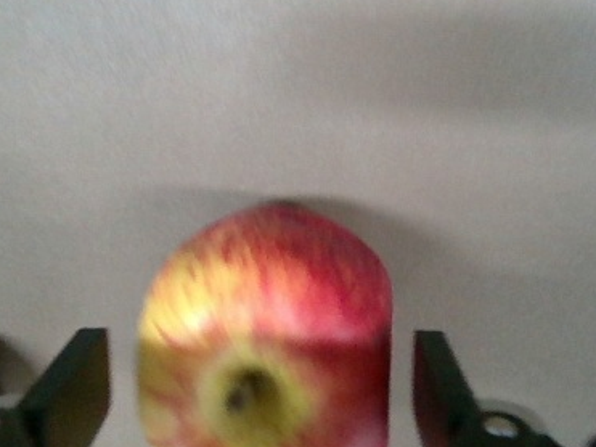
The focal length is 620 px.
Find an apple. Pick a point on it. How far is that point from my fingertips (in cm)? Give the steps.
Where the fingertips would meet: pixel (260, 374), depth ≈ 16.4 cm
Apple: pixel (264, 357), depth ≈ 13.6 cm
Forward = object depth − fingertip depth = 13.6 − 16.4 = -2.8 cm
Right of the fingertips ≈ 0.3 cm
Down from the fingertips ≈ -1.4 cm
Total distance = √(forward² + right² + down²) = √((-2.8)² + 0.3² + (-1.4)²) = 3.1 cm
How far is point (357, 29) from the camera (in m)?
0.181
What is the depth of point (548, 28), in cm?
17.5
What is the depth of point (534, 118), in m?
0.180
